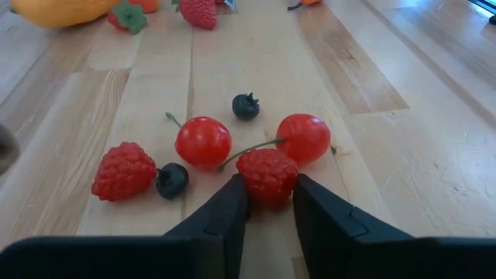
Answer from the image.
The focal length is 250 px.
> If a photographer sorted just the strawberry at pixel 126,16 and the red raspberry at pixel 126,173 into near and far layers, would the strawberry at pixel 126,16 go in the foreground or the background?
the background
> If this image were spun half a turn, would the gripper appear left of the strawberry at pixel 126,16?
yes
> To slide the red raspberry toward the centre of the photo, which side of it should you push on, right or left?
left
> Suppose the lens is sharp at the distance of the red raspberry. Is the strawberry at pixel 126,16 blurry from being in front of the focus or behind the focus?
behind the focus
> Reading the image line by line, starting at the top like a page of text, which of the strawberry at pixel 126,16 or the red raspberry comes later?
the red raspberry
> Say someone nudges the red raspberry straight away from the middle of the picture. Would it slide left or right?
left
